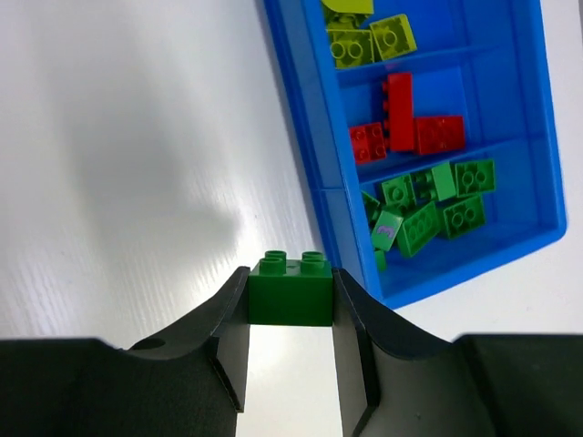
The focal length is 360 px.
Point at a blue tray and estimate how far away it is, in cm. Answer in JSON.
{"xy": [478, 64], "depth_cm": 33.0}
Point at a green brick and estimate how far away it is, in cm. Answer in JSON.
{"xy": [420, 228], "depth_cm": 31.1}
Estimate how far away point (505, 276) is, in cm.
39.7
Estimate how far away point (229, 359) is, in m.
0.087
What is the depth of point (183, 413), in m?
0.059
